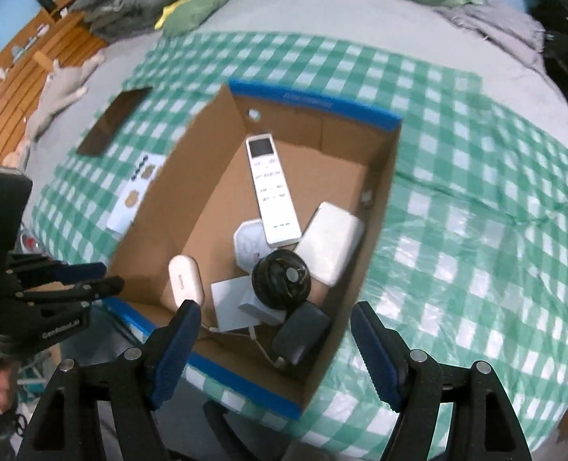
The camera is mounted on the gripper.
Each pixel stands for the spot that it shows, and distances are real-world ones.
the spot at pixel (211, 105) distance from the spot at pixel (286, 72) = 23.6 centimeters
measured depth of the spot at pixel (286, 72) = 42.3 centimeters
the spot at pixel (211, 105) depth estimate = 27.5 centimeters
